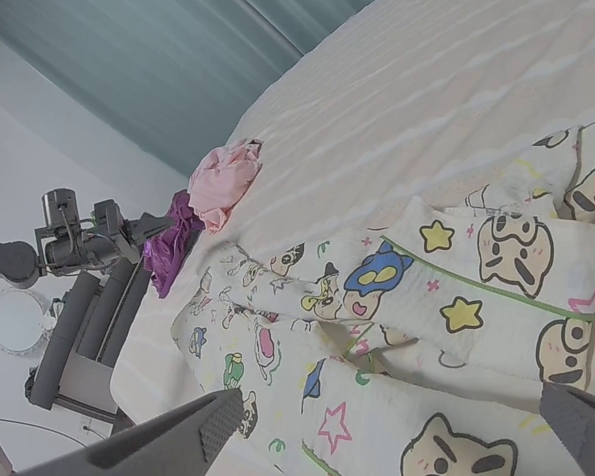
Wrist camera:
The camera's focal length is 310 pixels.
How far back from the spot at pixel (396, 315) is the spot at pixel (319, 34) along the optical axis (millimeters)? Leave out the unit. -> 1309
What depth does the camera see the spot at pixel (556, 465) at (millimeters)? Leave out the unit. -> 62
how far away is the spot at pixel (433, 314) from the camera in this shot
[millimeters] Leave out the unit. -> 152
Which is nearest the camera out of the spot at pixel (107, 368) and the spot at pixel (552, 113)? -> spot at pixel (552, 113)
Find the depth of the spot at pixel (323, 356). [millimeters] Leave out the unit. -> 188
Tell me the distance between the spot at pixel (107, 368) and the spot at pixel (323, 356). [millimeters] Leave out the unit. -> 2467
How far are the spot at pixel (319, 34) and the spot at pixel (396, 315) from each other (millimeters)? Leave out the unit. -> 1707
